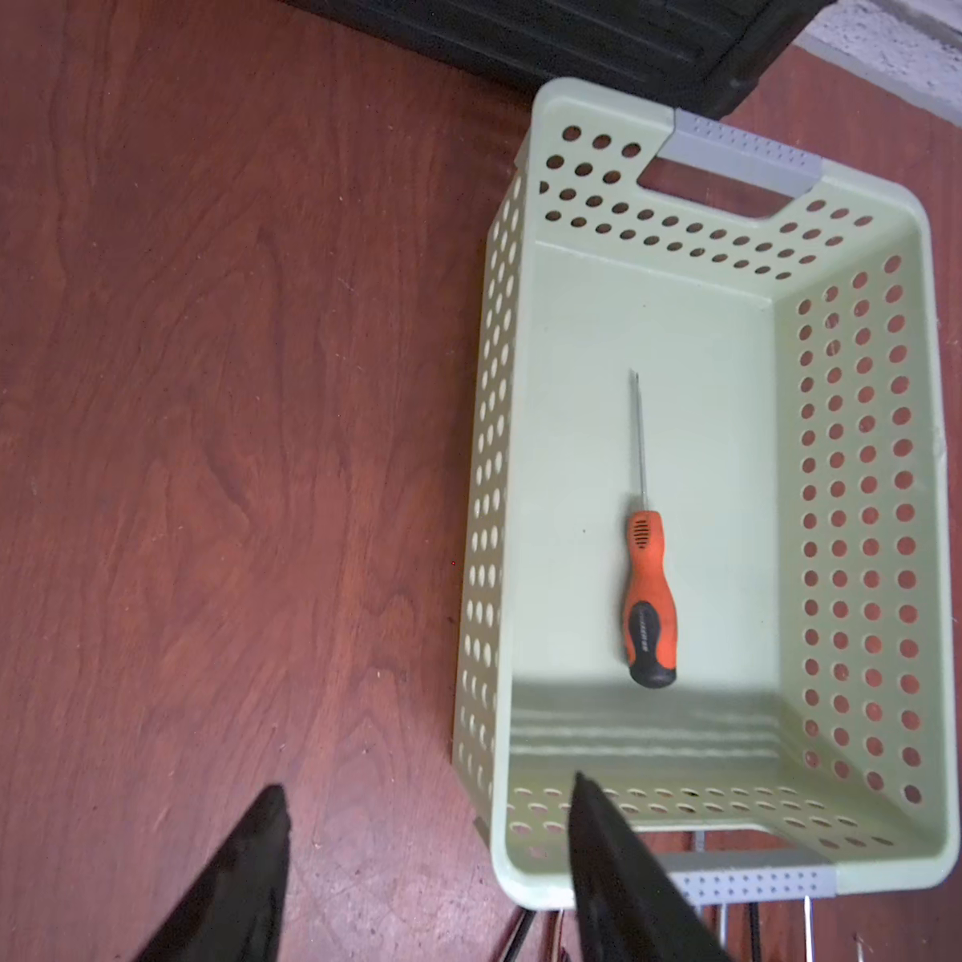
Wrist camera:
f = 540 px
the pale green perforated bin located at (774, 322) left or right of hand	right
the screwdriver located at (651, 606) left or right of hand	right
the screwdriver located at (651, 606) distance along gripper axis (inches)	6.1
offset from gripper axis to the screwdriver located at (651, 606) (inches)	right: 4.4, down: 3.2
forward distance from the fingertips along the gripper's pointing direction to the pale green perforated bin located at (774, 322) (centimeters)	27.5
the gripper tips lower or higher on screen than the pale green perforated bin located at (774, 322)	lower
